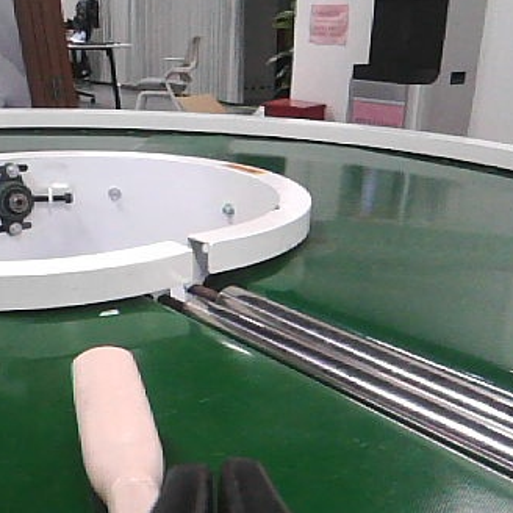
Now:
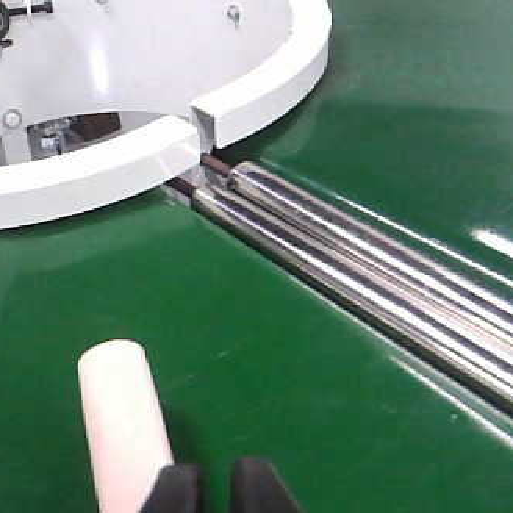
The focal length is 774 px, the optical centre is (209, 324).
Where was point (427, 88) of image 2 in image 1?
[395, 256]
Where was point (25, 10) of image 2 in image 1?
[48, 198]
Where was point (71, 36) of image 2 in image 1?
[84, 225]
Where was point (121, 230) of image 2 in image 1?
[117, 320]
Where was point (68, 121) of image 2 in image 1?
hidden
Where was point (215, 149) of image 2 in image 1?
[206, 278]
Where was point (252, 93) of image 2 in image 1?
[242, 234]
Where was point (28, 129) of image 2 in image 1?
hidden
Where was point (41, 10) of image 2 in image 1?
[61, 200]
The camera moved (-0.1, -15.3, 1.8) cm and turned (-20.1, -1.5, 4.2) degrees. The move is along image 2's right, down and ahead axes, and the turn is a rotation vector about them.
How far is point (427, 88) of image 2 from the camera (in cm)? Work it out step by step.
In image 1: (395, 256)
Lens distortion: small
Without the rotation = (395, 256) rotated by (20.1, 1.5, -4.2) degrees = (420, -57)
Disparity in y = -57 − 88 = -145 px
Pixels from centre = -57 − 324 = -381 px
Depth = (focal length × move down − pixels from centre × move ahead) ÷ disparity = (774 × (-15.3) − (-381) × 1.8) ÷ (-145) = (-11842.2 − (-685.8)) ÷ (-145) = -11156.4 ÷ (-145) = 76.9 cm
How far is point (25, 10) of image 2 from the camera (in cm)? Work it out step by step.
In image 1: (48, 198)
Lens distortion: small
Without the rotation = (48, 198) rotated by (20.1, 1.5, -4.2) degrees = (29, -95)
Disparity in y = -95 − 10 = -105 px
Pixels from centre = -95 − 324 = -419 px
Depth = (focal length × move down − pixels from centre × move ahead) ÷ disparity = (774 × (-15.3) − (-419) × 1.8) ÷ (-105) = (-11842.2 − (-754.2)) ÷ (-105) = -11088 ÷ (-105) = 105.6 cm
